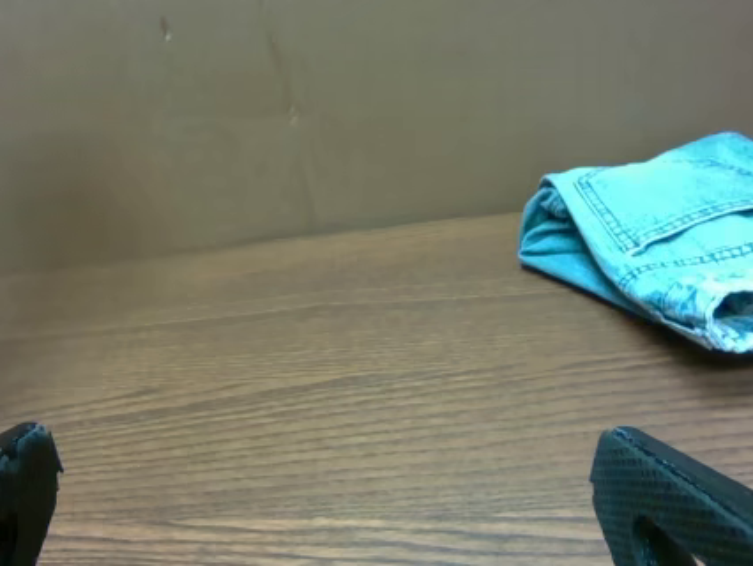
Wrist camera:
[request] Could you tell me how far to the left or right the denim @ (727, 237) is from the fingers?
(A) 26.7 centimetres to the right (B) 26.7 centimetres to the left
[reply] (A) 26.7 centimetres to the right
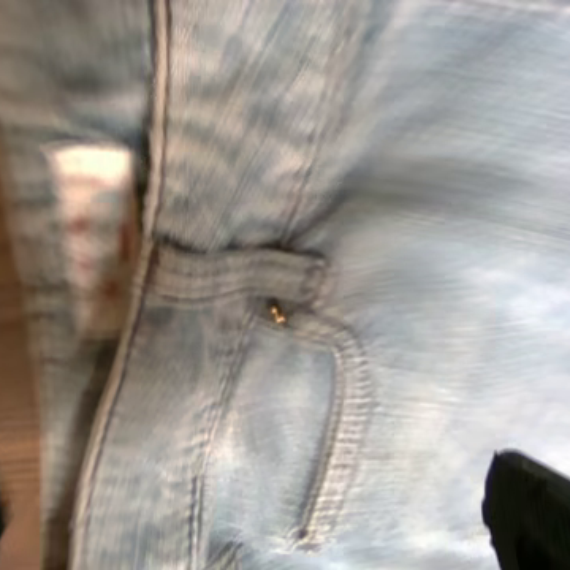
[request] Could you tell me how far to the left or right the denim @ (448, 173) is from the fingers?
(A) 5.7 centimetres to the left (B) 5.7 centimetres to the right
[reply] (B) 5.7 centimetres to the right
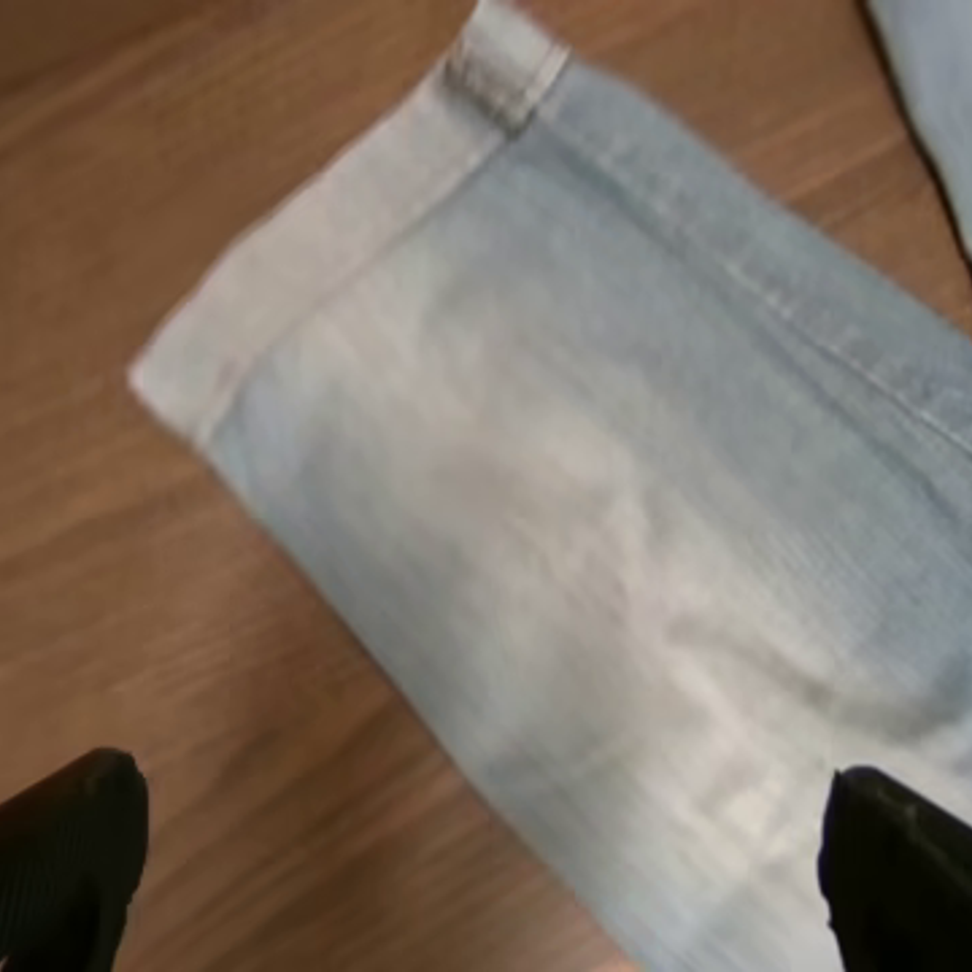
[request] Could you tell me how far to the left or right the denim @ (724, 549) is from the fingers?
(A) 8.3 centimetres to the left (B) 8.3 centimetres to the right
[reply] (B) 8.3 centimetres to the right
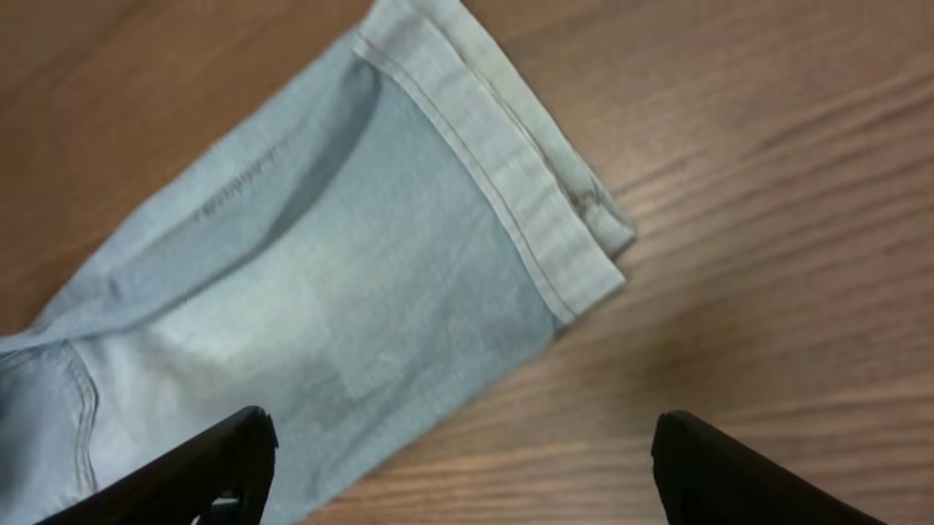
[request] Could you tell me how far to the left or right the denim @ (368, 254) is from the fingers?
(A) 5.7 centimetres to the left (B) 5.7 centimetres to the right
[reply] (A) 5.7 centimetres to the left
